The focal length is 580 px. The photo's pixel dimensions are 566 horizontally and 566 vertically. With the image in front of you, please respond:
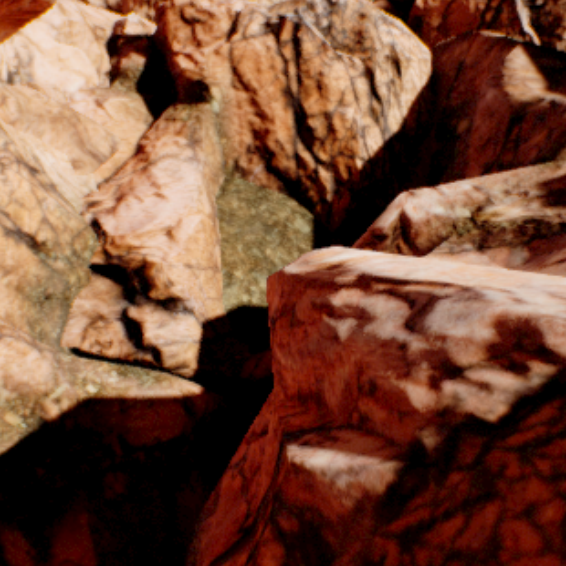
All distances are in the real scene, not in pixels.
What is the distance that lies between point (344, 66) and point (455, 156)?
5.87 m

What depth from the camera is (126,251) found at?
59.4 feet

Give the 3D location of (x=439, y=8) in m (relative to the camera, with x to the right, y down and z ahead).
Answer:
(8.18, -14.23, 29.57)

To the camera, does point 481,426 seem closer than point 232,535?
Yes

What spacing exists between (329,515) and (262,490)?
3163 mm

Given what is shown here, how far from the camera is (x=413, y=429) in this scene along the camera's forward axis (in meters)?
5.95

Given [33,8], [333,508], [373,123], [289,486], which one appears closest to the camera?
[333,508]

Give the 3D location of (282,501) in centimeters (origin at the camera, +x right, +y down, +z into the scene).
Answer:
(2, 236, 635)

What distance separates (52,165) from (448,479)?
18014mm

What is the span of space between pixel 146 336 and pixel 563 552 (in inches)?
579

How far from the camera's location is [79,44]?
25088 mm

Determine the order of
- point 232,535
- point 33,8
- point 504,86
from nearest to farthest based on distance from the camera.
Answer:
point 232,535 < point 33,8 < point 504,86

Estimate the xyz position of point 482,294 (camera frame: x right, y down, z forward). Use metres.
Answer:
(2.55, 0.15, 7.15)

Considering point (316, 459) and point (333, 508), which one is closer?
point (333, 508)

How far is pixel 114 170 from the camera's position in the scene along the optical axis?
2242 cm

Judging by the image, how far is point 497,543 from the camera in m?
4.01

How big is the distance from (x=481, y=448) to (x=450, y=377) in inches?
40.4

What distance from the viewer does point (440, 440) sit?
5675 mm

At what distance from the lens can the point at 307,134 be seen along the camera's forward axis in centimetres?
2370

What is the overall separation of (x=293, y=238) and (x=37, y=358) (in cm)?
1070

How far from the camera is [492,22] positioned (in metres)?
27.9

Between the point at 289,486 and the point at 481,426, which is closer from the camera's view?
the point at 481,426

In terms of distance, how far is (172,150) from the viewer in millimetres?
22293
